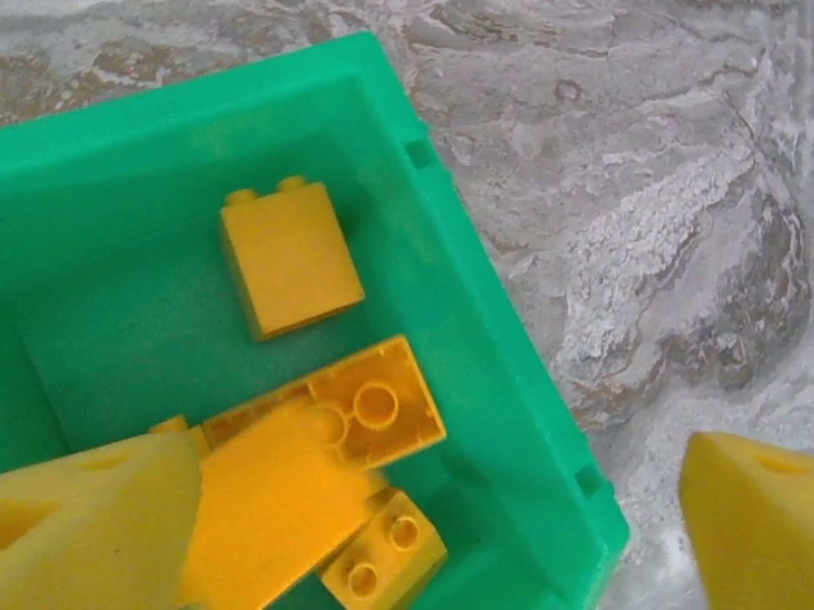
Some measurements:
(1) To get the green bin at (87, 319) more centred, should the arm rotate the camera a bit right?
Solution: no
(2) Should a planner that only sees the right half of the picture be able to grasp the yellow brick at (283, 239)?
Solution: no
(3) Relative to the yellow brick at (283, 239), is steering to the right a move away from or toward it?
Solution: away from
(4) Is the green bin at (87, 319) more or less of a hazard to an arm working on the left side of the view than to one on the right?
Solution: more
